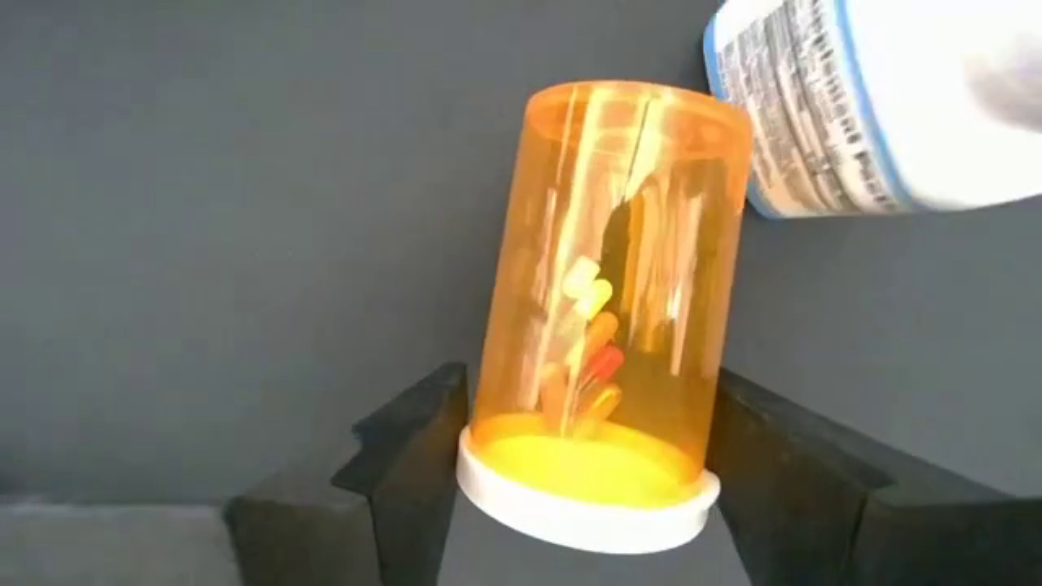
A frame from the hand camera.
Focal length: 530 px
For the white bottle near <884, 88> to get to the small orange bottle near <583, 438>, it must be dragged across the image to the left.
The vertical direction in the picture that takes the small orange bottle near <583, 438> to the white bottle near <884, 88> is up.
